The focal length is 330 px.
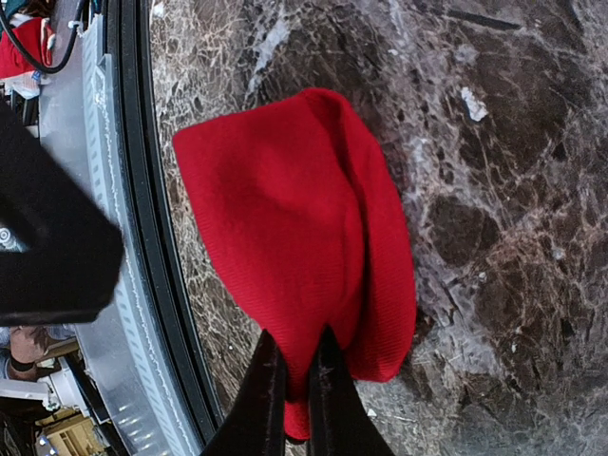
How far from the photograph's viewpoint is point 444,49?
62 mm

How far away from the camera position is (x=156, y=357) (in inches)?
7.96

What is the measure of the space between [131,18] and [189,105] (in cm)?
10.0

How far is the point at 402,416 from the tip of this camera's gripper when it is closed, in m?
0.04

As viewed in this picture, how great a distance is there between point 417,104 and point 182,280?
134 millimetres

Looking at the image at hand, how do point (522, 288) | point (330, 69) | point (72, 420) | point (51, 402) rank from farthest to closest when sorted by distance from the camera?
point (72, 420)
point (51, 402)
point (330, 69)
point (522, 288)

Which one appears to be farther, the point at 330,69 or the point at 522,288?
the point at 330,69

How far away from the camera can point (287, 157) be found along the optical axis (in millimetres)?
75

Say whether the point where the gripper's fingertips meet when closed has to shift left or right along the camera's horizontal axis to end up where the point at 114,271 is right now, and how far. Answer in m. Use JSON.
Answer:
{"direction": "left", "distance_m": 0.033}

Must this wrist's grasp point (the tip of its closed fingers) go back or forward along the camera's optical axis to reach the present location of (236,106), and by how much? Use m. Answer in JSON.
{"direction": "forward", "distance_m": 0.028}

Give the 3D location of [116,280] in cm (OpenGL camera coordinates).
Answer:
(-3.1, -0.9, -5.1)

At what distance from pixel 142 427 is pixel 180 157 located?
1.230 ft

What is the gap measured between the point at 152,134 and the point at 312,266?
0.13 meters

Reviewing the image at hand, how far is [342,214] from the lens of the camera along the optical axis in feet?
0.24

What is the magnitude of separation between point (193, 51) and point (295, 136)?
0.08 metres

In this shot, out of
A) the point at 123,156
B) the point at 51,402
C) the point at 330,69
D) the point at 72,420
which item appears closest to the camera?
the point at 330,69

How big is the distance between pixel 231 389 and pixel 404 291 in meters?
0.12

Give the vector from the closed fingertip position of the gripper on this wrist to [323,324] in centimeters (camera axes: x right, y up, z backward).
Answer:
(0.5, 0.8, 0.9)

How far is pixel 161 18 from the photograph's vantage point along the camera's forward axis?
13.4 centimetres

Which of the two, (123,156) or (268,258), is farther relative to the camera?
(123,156)

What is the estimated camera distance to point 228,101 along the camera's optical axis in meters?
0.11

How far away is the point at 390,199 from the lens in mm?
73

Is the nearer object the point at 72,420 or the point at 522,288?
the point at 522,288

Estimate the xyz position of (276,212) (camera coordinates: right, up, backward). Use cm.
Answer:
(-0.4, 0.4, -7.3)

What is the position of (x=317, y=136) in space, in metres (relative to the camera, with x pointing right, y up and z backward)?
(0.006, 0.022, -0.077)

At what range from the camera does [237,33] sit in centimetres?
10.2

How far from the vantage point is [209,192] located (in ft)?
0.24
